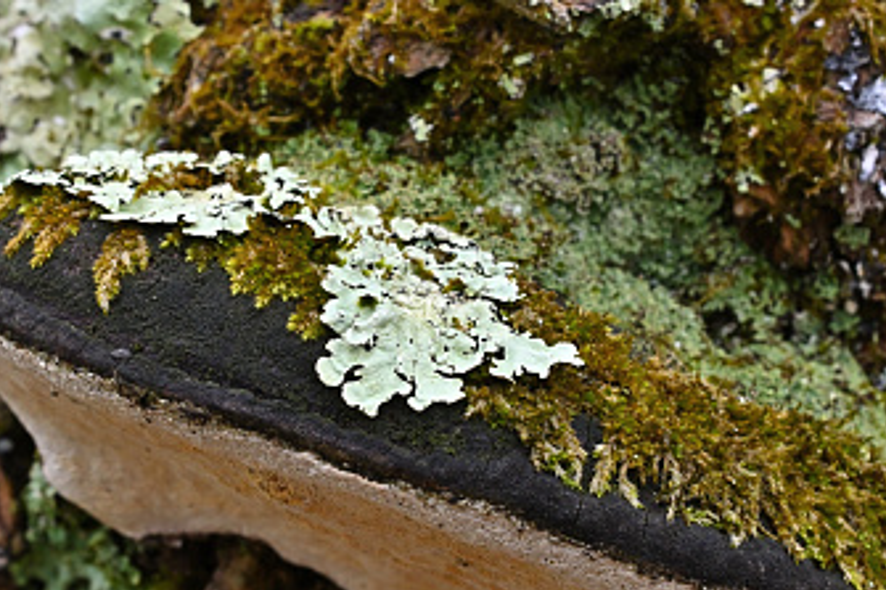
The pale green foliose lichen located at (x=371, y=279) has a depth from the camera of two hundred forty-four millimetres.
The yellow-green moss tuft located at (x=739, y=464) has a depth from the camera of two hundred forty-nine millimetres.
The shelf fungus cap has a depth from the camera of two hundred thirty-five millimetres.
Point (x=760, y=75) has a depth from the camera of two hundred seventy-seven millimetres.
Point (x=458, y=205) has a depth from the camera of two hundred seventy-nine millimetres.
